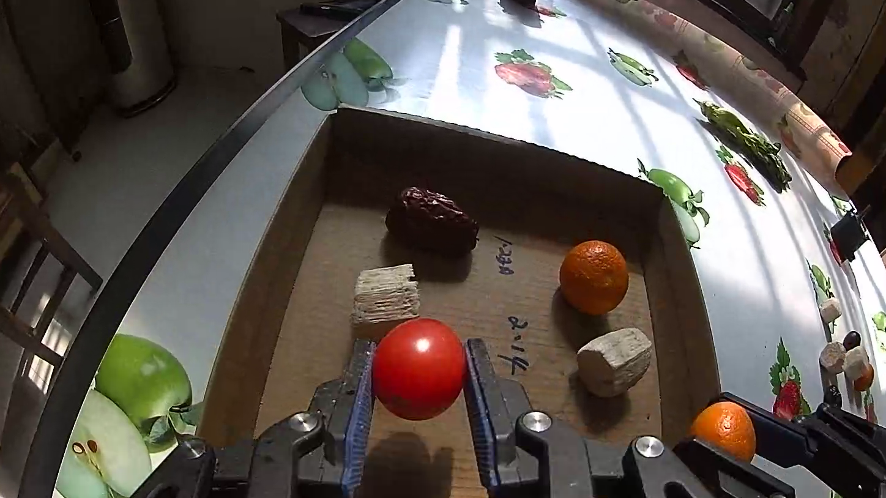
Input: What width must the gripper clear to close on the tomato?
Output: 2.6 centimeters.
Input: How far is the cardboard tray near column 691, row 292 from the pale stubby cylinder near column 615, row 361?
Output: 6.9 centimeters.
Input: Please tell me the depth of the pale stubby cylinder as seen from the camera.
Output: 13.8 centimeters.
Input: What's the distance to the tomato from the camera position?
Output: 9.3 centimeters.
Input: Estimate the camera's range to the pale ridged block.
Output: 13.8 centimeters.
